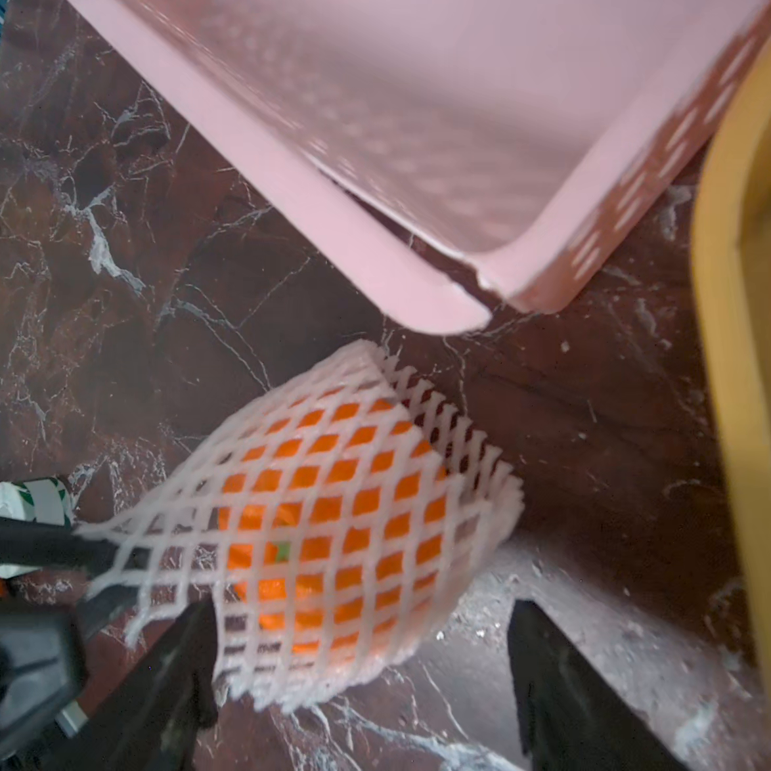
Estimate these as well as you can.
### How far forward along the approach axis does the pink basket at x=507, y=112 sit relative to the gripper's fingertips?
Around 112 millimeters

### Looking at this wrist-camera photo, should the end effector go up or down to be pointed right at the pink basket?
Up

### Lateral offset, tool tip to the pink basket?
Right: 50 millimeters

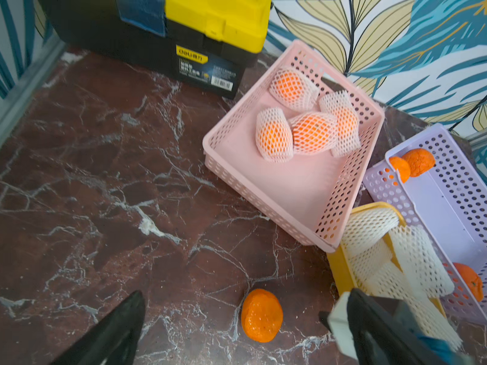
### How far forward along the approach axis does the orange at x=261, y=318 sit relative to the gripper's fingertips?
Around 114 millimeters

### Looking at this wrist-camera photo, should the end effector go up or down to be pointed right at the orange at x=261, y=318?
Down

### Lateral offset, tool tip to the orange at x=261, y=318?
Right: 23 millimeters

